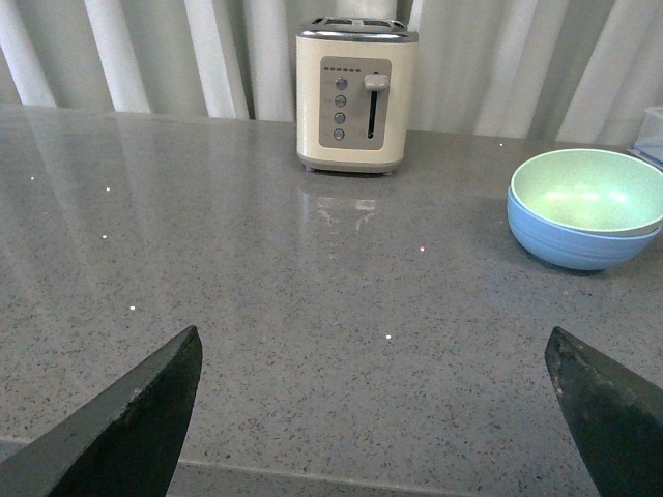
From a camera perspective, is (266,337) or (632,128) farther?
(632,128)

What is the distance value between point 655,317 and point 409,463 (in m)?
0.262

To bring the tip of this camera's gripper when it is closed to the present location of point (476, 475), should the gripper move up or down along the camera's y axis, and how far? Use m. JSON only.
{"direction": "down", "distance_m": 0.101}

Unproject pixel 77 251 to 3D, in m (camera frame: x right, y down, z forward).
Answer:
(-0.255, -0.004, 0.412)

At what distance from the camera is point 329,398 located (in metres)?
0.270

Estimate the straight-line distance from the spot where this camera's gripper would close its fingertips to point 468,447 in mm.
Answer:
182

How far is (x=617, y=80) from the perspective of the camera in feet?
2.350

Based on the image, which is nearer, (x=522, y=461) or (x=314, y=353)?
(x=522, y=461)

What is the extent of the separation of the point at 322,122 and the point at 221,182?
0.161m

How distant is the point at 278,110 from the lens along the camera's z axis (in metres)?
0.802

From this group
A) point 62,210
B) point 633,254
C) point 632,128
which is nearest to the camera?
point 633,254

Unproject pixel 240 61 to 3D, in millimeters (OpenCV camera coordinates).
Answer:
(-173, -370, 788)

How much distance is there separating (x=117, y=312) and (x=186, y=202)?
20.8 cm

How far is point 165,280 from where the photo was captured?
377mm

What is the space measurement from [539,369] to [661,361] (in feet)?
0.313

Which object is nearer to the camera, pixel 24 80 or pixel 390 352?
pixel 390 352

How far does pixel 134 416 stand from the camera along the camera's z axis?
0.071 meters

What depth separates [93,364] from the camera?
29.0cm

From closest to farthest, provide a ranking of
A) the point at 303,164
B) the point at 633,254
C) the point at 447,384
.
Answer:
the point at 447,384, the point at 633,254, the point at 303,164

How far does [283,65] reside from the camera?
76.1 cm

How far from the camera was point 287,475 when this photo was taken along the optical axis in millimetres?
226

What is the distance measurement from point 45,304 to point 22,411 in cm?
11.3

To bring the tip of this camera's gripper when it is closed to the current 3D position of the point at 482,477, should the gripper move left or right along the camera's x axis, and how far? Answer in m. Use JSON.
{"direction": "right", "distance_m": 0.074}

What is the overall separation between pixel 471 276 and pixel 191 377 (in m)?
0.342

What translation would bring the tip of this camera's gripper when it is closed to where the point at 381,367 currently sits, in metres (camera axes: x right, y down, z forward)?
(0.027, 0.058, 0.192)

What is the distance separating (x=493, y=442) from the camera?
244 mm

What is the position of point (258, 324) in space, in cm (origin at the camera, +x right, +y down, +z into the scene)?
(-5.8, 5.6, 33.0)
